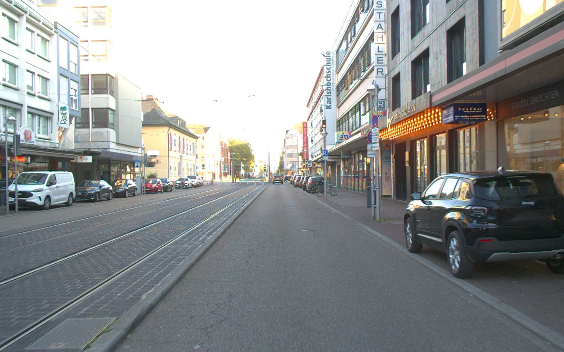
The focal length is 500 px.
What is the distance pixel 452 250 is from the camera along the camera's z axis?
7.76 meters

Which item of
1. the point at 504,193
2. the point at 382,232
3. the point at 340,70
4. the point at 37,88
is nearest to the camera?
the point at 504,193

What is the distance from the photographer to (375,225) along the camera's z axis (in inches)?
600

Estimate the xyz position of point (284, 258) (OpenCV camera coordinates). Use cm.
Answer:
(5, 146, 926)

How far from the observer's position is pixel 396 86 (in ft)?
92.0

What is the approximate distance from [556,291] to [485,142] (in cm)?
1029

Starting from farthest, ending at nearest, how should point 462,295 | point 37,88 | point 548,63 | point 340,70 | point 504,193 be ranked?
point 340,70 → point 37,88 → point 548,63 → point 504,193 → point 462,295

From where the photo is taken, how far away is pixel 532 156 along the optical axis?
1539 cm

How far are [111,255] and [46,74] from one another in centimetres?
3187

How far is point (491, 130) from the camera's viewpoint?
15.5 meters

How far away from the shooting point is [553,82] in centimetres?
1179

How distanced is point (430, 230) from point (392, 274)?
1.55 metres

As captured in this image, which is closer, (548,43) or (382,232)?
(548,43)

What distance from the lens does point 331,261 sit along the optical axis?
8956 millimetres

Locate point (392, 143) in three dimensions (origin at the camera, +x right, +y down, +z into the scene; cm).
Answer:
(647, -182, 2931)

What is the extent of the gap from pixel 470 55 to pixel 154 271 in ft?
44.2

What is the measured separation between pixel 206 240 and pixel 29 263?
143 inches

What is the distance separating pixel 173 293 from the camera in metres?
6.41

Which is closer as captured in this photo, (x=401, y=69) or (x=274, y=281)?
(x=274, y=281)

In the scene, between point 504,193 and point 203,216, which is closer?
point 504,193

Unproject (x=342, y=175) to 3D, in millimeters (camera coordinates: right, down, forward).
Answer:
(6330, -39, 51929)

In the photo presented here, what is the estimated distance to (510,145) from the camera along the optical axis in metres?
15.1

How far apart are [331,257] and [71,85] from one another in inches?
1440
